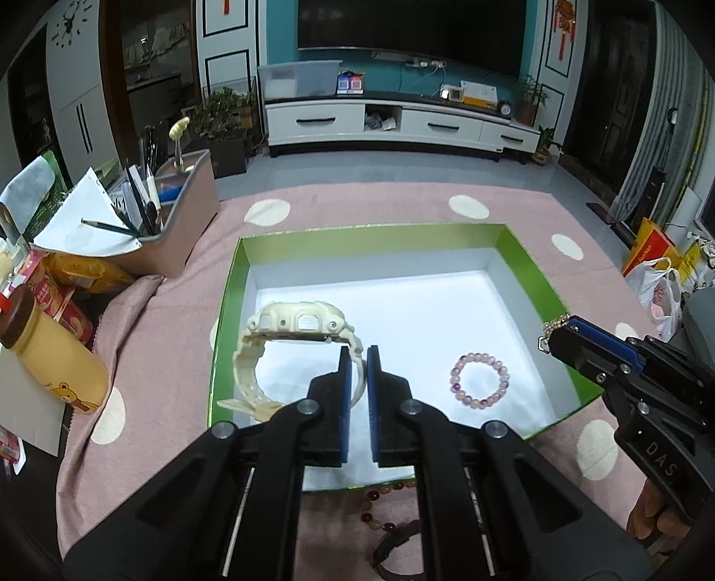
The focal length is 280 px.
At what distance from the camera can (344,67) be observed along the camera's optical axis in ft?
4.759

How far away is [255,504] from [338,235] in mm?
226

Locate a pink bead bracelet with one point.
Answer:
(479, 379)

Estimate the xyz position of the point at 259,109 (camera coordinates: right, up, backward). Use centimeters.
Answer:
(-64.9, 114.8, -146.9)

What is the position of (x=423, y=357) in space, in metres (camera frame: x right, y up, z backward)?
(0.060, -0.067, -0.238)

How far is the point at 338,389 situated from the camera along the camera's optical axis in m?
0.090

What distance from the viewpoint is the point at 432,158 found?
169.2 centimetres

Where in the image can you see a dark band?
[393,536]

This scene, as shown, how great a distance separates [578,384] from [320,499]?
22.7 cm

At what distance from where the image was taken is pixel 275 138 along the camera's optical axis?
149.2 cm

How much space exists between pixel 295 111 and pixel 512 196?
1.424m

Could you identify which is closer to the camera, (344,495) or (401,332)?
(344,495)

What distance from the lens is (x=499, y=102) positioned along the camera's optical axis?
1.611 meters

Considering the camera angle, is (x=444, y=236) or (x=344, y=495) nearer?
(x=344, y=495)

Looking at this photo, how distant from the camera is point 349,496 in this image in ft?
0.511

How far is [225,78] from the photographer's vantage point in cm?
132.3

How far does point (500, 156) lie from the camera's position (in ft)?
5.790

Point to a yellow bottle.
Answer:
(49, 358)

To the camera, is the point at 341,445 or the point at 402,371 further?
the point at 402,371

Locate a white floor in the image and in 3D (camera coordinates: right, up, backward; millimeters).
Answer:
[402,320], at (44, -36, -265)

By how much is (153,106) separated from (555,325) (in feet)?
11.558

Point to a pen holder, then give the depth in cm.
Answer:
[179,224], 28.4 cm

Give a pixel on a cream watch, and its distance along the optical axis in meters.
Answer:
[295,324], 0.112 meters
